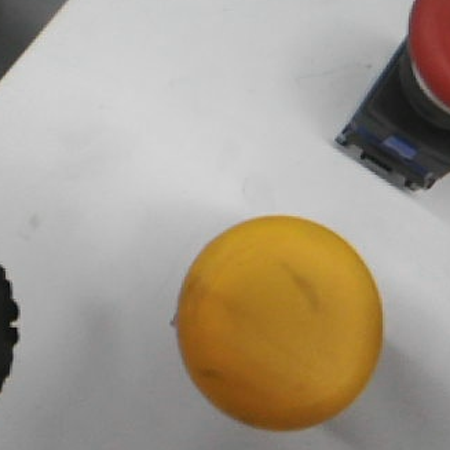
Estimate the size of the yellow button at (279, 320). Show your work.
True size ≈ 3.8 cm
Opposite edges: (279, 216), (279, 428)
Size in the image = 428 − 216 = 212 px
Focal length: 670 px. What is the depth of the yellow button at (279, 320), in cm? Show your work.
Depth = focal length × true size / size in the image = 670 × 3.8 / 212 = 12.0 cm
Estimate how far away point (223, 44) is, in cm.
21.2
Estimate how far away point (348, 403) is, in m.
0.12
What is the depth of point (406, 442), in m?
0.19
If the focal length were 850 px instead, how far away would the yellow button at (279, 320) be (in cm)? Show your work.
Depth = focal length × true size / size in the image = 850 × 3.8 / 212 = 15.2 cm
